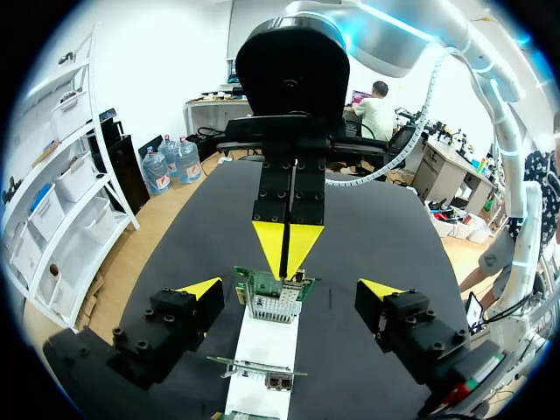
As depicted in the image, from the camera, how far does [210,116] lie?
2.67m

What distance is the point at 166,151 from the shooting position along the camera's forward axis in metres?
1.57

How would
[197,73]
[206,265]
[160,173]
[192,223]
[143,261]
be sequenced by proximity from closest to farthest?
[206,265]
[192,223]
[143,261]
[160,173]
[197,73]

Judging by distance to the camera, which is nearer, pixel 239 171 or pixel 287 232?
pixel 287 232

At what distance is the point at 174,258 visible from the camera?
29.2cm

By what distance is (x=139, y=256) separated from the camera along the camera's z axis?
3.369 ft

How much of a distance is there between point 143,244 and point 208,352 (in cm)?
139.8

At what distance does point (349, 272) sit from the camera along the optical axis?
310mm

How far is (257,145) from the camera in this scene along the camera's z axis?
0.14 metres

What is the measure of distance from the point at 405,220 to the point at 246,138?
466mm

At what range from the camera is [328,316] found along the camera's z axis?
248 mm

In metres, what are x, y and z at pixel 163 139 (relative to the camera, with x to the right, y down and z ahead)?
(-1.610, -0.954, 1.817)

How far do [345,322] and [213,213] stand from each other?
1.116 ft

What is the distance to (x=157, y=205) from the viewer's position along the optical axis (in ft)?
4.75

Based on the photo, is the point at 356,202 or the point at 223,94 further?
the point at 223,94

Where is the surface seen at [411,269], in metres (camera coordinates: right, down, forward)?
(0.260, 0.118, 0.314)

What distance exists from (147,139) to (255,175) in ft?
6.70

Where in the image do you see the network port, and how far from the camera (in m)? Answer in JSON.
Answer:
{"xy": [273, 308], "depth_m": 0.187}
